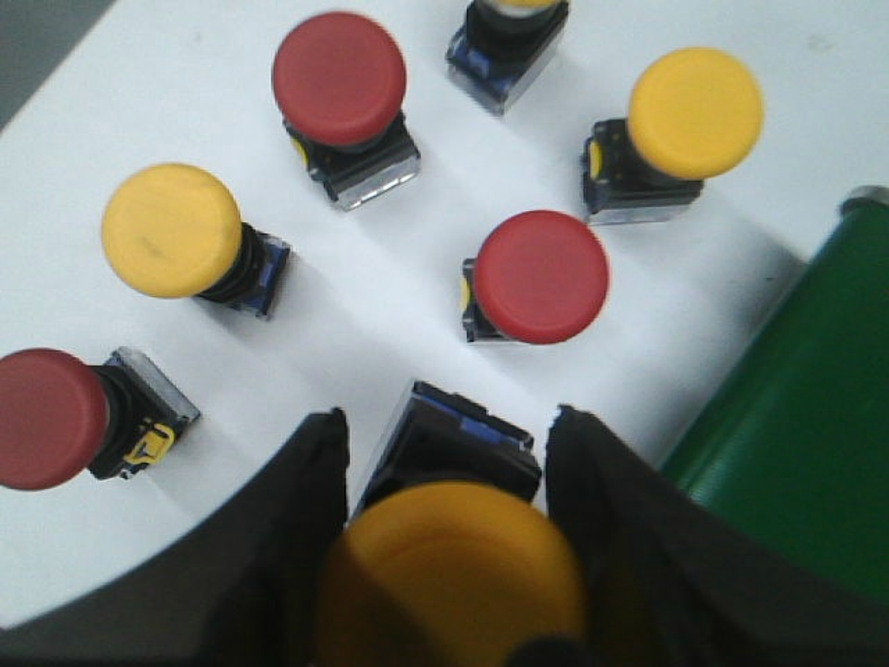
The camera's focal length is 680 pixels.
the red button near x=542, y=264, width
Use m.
around 0.037 m
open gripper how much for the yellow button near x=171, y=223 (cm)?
around 3.8 cm
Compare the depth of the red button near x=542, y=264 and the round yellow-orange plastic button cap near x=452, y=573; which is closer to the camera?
the round yellow-orange plastic button cap
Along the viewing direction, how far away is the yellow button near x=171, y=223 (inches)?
around 7.5 in
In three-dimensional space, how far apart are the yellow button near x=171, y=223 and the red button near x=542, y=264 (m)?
around 0.105 m
